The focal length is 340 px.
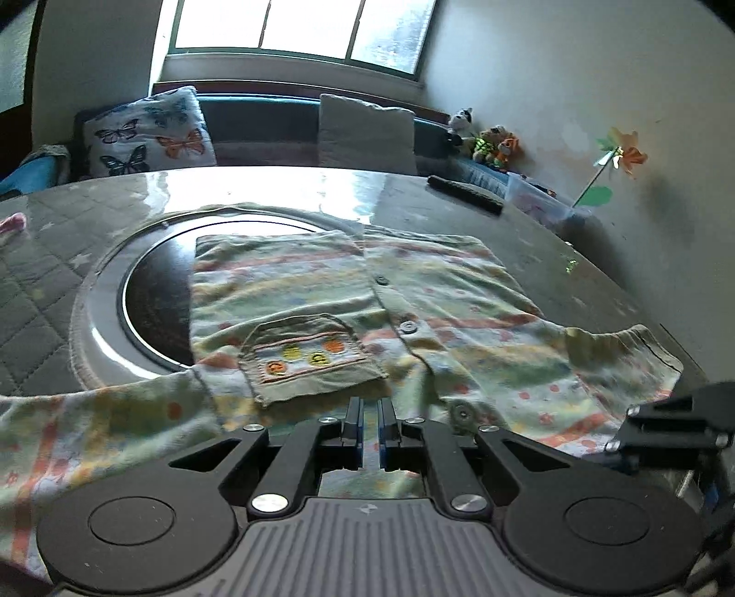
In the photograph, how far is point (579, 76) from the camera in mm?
1270

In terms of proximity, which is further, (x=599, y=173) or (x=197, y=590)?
(x=599, y=173)

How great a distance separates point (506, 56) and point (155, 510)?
2.626m

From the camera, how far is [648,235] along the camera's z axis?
1.178m

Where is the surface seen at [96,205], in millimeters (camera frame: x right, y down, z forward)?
(-373, -158, 331)

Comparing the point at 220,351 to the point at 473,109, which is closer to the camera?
the point at 220,351

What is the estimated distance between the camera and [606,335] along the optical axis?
0.320 meters

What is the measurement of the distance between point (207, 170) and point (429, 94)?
8.782 ft

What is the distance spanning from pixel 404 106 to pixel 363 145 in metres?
0.875

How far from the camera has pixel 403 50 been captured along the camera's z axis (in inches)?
88.83

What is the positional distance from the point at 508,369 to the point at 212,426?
216 millimetres

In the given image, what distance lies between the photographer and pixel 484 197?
0.631m

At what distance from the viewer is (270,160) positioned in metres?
1.627

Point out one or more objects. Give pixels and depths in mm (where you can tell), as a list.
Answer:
- round dark inset (151, 298): 237 mm
- black remote (464, 195): 641 mm
- butterfly cushion (146, 133): 1112 mm
- pastel patterned button shirt (436, 294): 319 mm
- quilted table cover (37, 294)

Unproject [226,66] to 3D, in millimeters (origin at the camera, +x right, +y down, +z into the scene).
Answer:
(-1016, -1799, 1730)

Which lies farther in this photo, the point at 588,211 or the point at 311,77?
the point at 311,77

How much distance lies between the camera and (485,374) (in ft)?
0.798

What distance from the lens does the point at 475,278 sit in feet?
1.166
